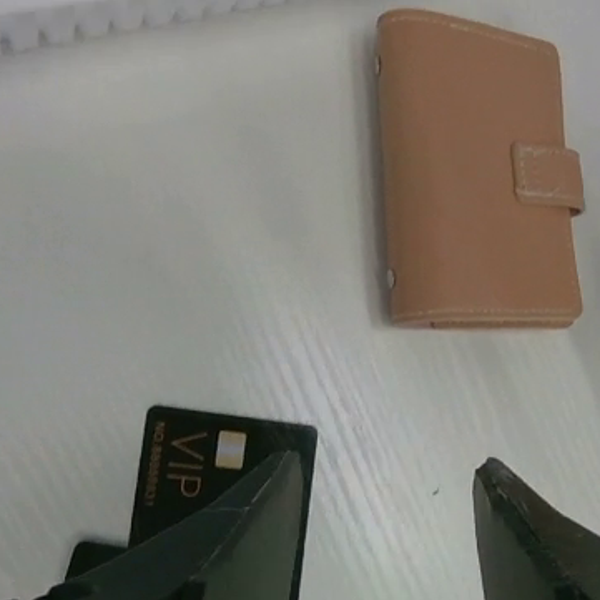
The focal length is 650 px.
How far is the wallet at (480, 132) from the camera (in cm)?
22.8
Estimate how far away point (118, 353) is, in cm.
18.7
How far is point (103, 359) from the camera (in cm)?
18.5
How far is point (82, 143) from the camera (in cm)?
18.5
